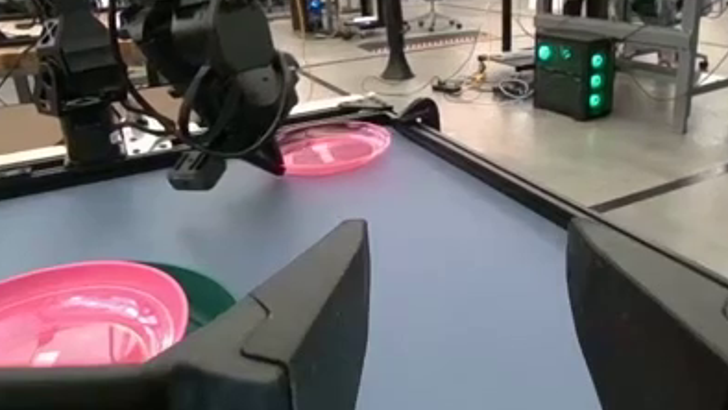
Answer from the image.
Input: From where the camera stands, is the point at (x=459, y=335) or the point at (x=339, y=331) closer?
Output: The point at (x=339, y=331)
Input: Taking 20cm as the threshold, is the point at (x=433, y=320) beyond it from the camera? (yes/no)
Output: Yes
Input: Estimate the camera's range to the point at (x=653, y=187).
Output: 245.8cm
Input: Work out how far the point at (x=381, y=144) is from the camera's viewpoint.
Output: 73.0cm
